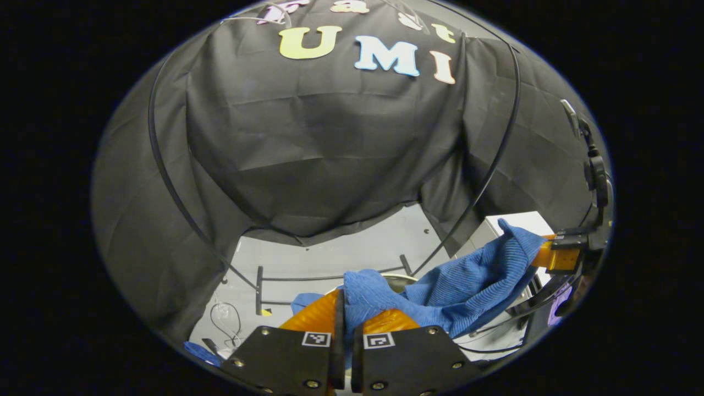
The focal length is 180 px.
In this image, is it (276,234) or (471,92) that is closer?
(471,92)

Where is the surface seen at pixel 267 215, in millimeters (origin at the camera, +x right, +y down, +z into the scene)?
(-551, 112, 1058)

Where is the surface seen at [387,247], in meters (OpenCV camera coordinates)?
(0.256, 0.373, 1.170)

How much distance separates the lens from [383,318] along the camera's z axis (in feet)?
0.274

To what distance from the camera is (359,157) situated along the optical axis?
2.956 ft

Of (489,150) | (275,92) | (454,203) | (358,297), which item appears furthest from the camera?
(454,203)

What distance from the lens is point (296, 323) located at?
7.5cm

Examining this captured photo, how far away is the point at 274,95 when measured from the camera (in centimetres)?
60.8

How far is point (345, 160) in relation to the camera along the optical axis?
903mm

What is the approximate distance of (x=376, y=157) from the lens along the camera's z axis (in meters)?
0.913

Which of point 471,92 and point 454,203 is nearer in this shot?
point 471,92

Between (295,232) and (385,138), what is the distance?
0.920 meters

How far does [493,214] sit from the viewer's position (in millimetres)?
883

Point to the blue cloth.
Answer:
(467,280)

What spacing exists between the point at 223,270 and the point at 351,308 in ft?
3.951

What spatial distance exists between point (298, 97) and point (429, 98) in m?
0.663

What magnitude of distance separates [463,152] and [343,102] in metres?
0.888

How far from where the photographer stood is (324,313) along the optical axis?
8.9cm
